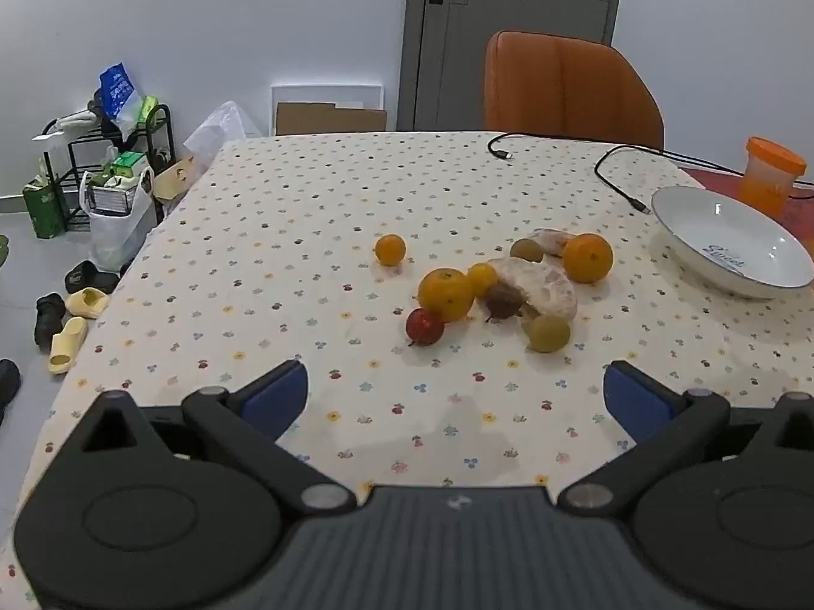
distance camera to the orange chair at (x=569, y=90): 858 mm
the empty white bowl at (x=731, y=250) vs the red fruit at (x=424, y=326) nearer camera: the red fruit
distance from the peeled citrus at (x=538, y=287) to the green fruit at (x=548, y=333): 49 mm
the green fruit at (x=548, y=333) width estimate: 31 mm
